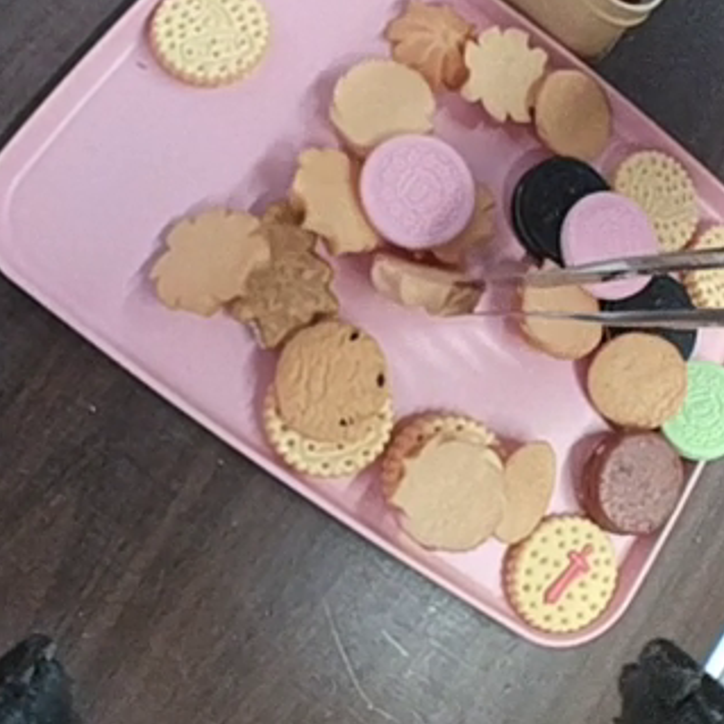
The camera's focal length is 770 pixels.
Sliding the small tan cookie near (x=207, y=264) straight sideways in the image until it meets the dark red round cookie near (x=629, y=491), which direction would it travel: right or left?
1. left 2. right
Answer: 2
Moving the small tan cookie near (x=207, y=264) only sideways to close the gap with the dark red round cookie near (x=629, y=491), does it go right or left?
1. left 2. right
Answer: 2
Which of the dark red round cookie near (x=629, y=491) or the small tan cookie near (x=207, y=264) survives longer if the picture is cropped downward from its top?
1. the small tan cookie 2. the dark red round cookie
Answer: 2
